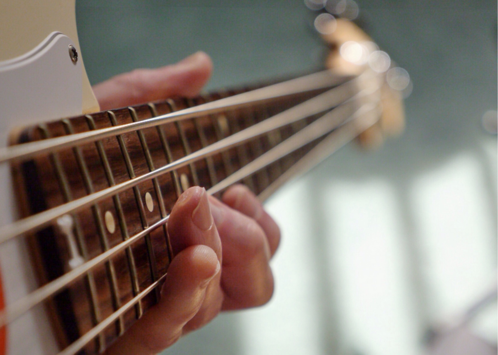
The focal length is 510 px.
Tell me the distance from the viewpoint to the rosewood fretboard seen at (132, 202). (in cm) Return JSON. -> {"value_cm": 18.2}
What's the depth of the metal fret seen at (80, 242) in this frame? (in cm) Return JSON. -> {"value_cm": 15.8}
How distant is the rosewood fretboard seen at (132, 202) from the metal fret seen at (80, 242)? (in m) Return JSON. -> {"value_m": 0.029}
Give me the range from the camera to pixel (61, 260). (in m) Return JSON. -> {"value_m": 0.152}
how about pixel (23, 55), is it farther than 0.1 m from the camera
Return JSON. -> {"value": true}
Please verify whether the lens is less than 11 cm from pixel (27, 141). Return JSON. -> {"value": false}
